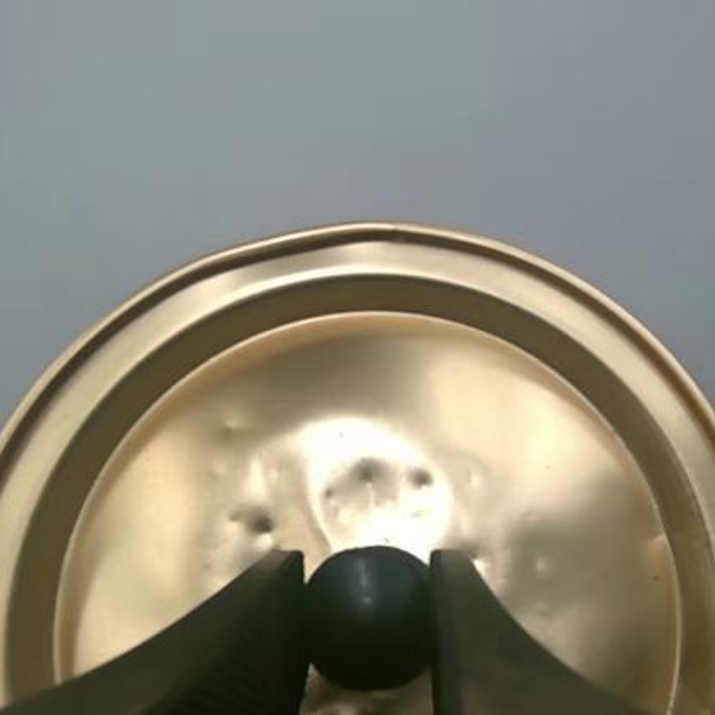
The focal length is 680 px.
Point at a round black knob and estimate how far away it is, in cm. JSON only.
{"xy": [367, 598], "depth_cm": 11.9}
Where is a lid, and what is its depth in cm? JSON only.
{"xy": [326, 391], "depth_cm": 15.1}
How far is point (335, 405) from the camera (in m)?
0.150
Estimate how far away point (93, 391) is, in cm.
14.1
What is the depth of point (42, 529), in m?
0.137
